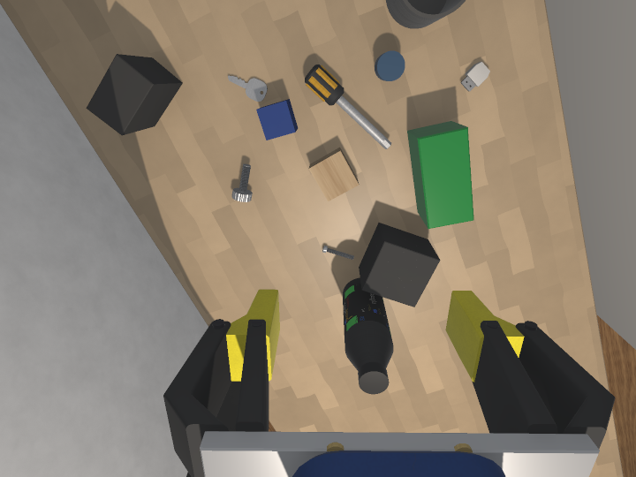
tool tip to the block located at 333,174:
276 millimetres
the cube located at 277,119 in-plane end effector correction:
67 millimetres to the left; 64 millimetres up
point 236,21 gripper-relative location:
110 millimetres to the left; 161 millimetres up; 301 millimetres forward
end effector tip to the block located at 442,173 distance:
259 millimetres
